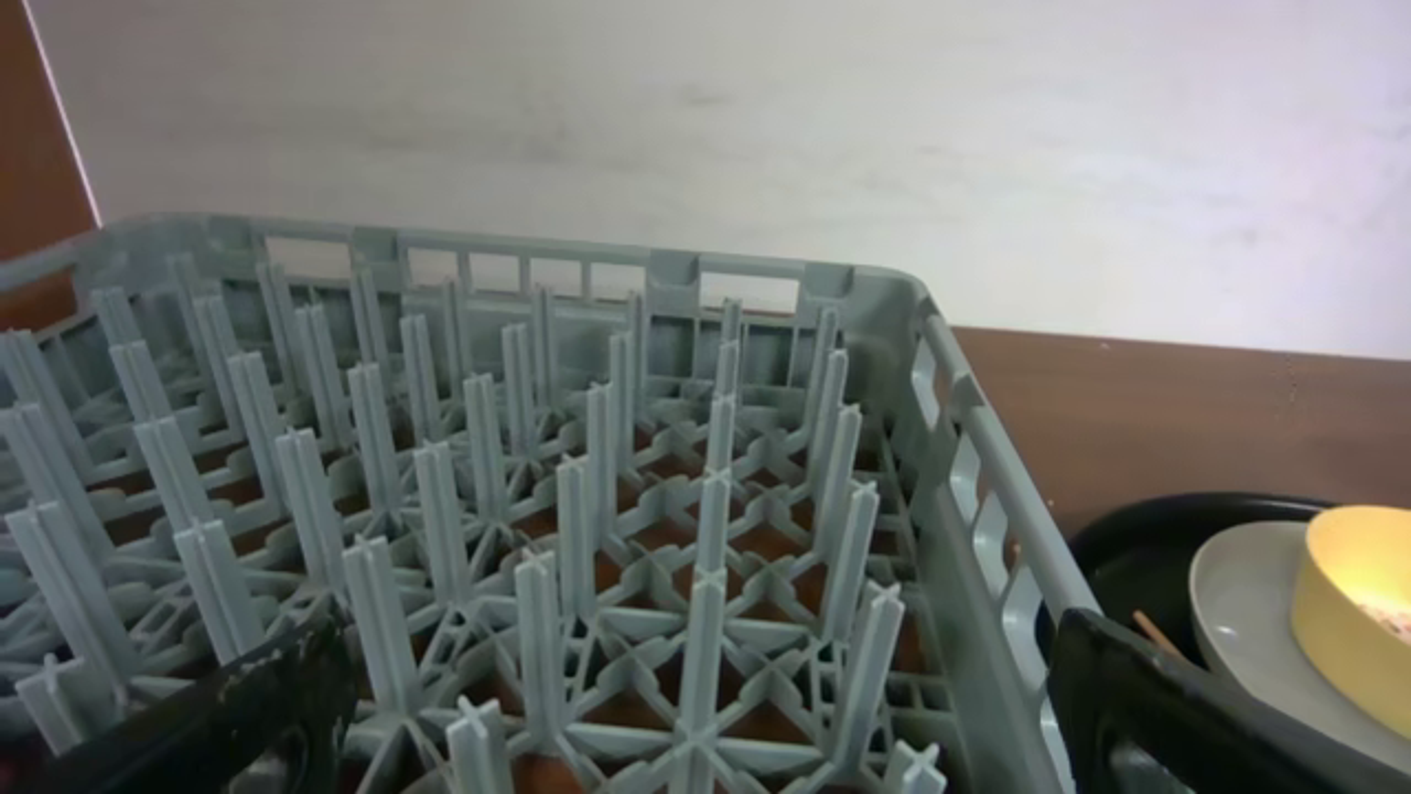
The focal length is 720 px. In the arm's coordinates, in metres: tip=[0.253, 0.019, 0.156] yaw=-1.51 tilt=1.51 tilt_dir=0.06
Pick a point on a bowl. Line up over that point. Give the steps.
Bowl: at (1354, 649)
Spot straight below the gripper: below the image
Gap right in the image ≈ 0.267 m
Gap up in the image ≈ 0.131 m
Image right, in the arm's axes = (cos(yaw), sin(yaw)) = (cos(-1.51), sin(-1.51)) = (0.061, -0.998)
Image up, in the arm's axes = (-sin(yaw), cos(yaw)) = (0.998, 0.061)
Move = gap right × image right + gap up × image up = 0.267 × (0.061, -0.998) + 0.131 × (0.998, 0.061) = (0.147, -0.258) m
Target = tip + move = (0.253, 0.019) + (0.147, -0.258) = (0.400, -0.239) m
Length of the move = √(0.147² + (-0.258)²) = 0.297 m
Already lined up (within 0.02 m)? 0.297 ≥ 0.02, so no
